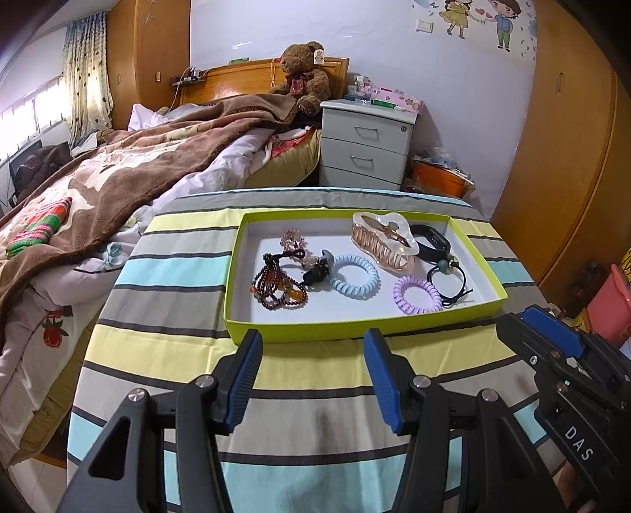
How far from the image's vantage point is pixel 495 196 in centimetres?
111.6

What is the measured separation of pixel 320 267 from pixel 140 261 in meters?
0.226

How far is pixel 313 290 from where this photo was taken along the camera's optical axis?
23.3 centimetres

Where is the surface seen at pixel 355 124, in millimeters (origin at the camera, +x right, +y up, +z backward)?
(181, 605, -860)

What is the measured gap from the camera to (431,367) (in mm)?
181

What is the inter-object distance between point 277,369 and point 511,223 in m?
1.267

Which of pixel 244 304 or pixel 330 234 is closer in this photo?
pixel 244 304

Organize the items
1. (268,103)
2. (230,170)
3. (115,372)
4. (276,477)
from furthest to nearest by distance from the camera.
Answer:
(268,103) → (230,170) → (115,372) → (276,477)

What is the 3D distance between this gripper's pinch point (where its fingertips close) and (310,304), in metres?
0.091

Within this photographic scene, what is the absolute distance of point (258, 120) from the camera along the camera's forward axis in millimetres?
763

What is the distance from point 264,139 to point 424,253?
0.790 meters

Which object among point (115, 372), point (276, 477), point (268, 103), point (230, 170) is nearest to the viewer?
point (276, 477)

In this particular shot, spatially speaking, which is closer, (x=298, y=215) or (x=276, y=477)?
(x=276, y=477)

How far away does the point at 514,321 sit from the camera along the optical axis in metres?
0.104

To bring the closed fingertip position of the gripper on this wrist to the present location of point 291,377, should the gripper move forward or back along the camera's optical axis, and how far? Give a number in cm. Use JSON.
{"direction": "forward", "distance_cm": 4.4}

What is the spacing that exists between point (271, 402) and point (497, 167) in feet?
5.134

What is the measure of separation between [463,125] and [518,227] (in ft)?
2.095

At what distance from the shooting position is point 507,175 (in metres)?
0.997

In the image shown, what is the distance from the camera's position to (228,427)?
63 millimetres

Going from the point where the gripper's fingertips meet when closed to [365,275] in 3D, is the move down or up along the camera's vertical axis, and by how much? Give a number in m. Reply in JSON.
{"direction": "up", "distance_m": 0.030}

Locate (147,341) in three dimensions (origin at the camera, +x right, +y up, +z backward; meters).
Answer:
(-0.152, -0.065, -0.181)

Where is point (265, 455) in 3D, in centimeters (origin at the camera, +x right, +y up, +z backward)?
(-3.2, -12.6, -13.0)

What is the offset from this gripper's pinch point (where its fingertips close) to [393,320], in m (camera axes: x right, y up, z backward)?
(0.064, -0.003, -0.050)

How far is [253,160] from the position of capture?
75.3 centimetres

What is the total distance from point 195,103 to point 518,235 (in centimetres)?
235.3

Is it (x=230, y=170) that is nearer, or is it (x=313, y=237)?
(x=313, y=237)

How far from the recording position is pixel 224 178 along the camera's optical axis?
0.577 meters
